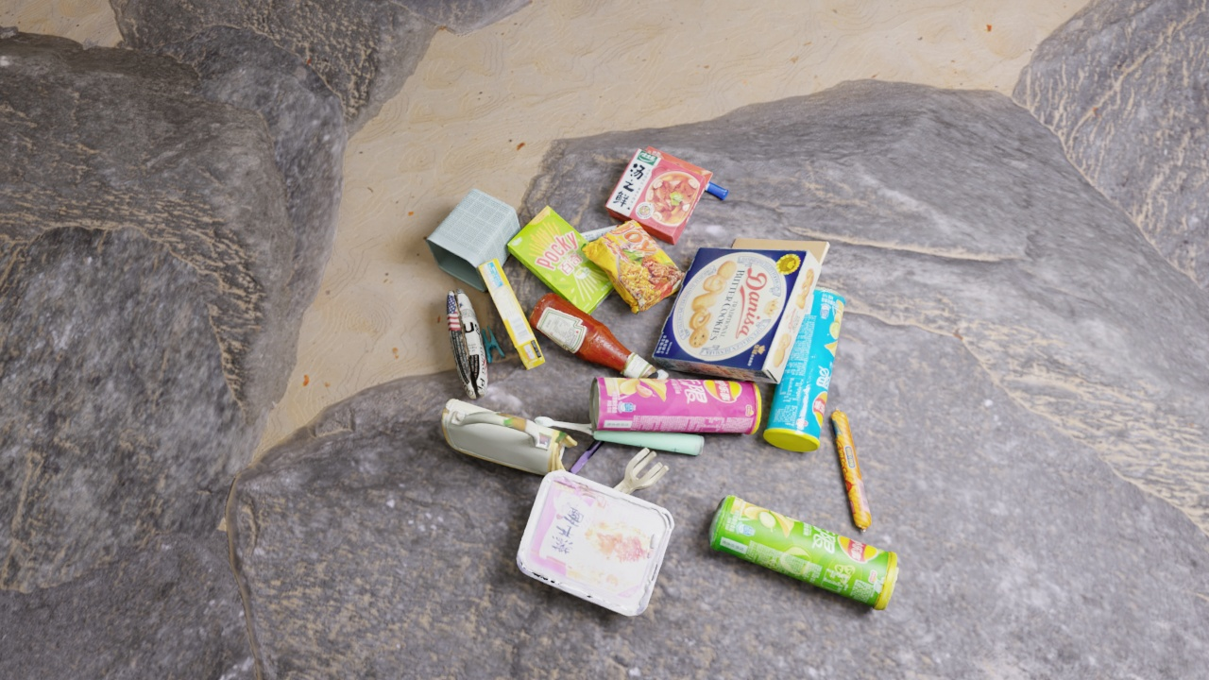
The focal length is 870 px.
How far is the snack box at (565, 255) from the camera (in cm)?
124.9
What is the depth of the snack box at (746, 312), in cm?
115.3
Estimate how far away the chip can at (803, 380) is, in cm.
114.0
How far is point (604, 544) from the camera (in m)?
1.05
